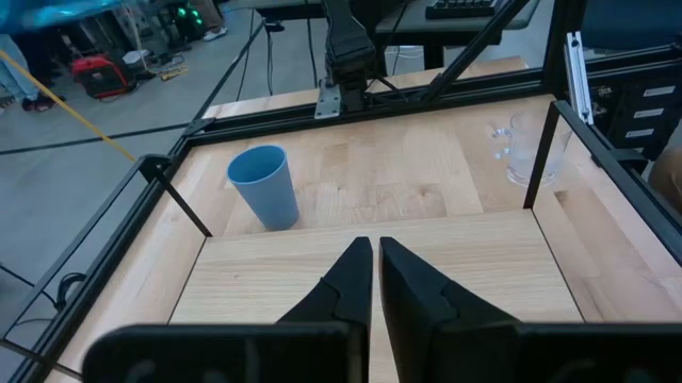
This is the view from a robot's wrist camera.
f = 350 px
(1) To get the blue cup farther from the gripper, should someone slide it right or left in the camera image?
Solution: left
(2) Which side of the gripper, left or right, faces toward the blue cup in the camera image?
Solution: left
